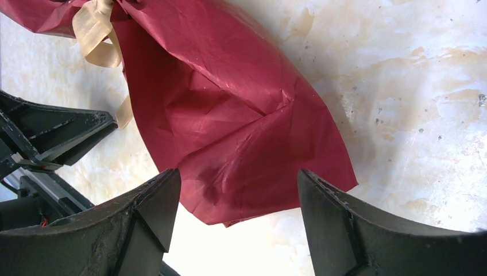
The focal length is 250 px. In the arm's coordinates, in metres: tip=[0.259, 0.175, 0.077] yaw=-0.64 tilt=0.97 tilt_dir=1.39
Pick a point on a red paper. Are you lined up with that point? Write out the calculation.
Red paper: at (235, 123)
Spot straight below the gripper: (238, 173)
Gap right in the image ~ -0.012 m
Gap up in the image ~ 0.030 m
Image right, in the arm's axes = (cos(yaw), sin(yaw)) = (cos(-0.64), sin(-0.64)) = (0.802, -0.597)
Image up, in the arm's axes = (-sin(yaw), cos(yaw)) = (0.597, 0.802)
Move = gap right * image right + gap up * image up = -0.012 * (0.802, -0.597) + 0.030 * (0.597, 0.802) = (0.008, 0.031) m
Goal = tip + move = (0.259, 0.175) + (0.008, 0.031) = (0.267, 0.206) m
Distance to move = sqrt(0.008**2 + 0.031**2) = 0.032 m
Lined up (within 0.02 m)? 0.032 >= 0.02, so no
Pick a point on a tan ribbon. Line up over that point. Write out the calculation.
Tan ribbon: at (92, 24)
Spot straight below the gripper: (238, 173)
Gap right in the image ~ -0.142 m
Gap up in the image ~ 0.116 m
Image right, in the arm's axes = (cos(yaw), sin(yaw)) = (cos(-0.64), sin(-0.64)) = (0.802, -0.597)
Image up, in the arm's axes = (-sin(yaw), cos(yaw)) = (0.597, 0.802)
Move = gap right * image right + gap up * image up = -0.142 * (0.802, -0.597) + 0.116 * (0.597, 0.802) = (-0.045, 0.178) m
Goal = tip + move = (0.259, 0.175) + (-0.045, 0.178) = (0.214, 0.353) m
Distance to move = sqrt((-0.045)**2 + 0.178**2) = 0.184 m
Lined up already (within 0.02 m)? 0.184 >= 0.02, so no
